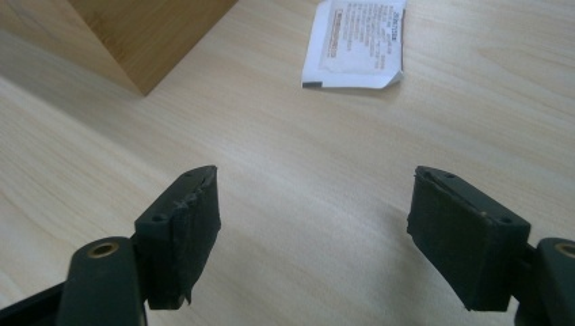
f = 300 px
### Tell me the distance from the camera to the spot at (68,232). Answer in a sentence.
Looking through the camera, the spot at (68,232) is about 126 mm away.

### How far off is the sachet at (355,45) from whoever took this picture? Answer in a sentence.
From the viewpoint of this photo, the sachet at (355,45) is 152 mm away.

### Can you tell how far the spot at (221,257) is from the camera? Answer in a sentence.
Relative to the camera, the spot at (221,257) sits at a depth of 116 mm.

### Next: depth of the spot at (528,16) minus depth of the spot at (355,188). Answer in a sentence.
The extra depth of the spot at (528,16) over the spot at (355,188) is 34 mm.

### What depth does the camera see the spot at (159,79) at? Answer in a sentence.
The camera is separated from the spot at (159,79) by 159 mm.

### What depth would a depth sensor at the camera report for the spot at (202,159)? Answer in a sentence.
Relative to the camera, the spot at (202,159) sits at a depth of 137 mm.

